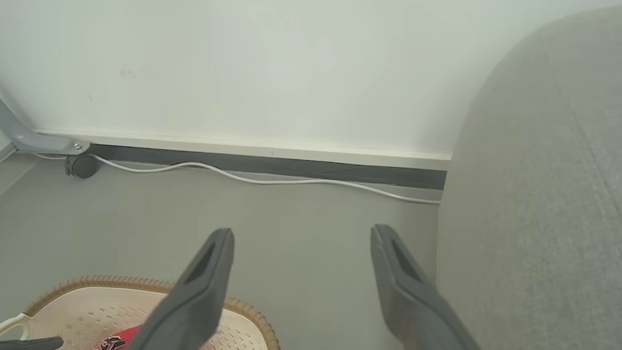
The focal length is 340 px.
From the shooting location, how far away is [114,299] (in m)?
0.38

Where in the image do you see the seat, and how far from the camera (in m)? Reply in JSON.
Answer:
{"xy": [616, 206], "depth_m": 0.140}

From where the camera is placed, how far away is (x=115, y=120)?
2.451 ft

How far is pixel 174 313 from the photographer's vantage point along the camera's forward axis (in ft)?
0.24

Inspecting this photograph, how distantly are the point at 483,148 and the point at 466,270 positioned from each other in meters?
0.10

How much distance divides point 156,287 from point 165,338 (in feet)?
1.11

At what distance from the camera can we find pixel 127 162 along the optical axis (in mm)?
812

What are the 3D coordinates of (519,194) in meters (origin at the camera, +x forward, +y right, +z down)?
(0.195, 0.118, 0.011)

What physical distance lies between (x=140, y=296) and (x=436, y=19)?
1.643 feet

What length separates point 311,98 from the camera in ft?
1.92

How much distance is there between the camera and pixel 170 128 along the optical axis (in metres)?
0.72

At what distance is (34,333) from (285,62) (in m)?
0.49

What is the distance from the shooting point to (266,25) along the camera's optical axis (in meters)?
0.52

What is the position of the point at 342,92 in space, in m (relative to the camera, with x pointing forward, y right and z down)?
(0.564, 0.050, -0.133)

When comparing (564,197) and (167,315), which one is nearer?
(167,315)

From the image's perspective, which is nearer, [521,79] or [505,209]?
[505,209]

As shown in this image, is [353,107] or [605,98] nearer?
[605,98]

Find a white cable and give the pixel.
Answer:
(271,182)

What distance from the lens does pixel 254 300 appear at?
0.50 m
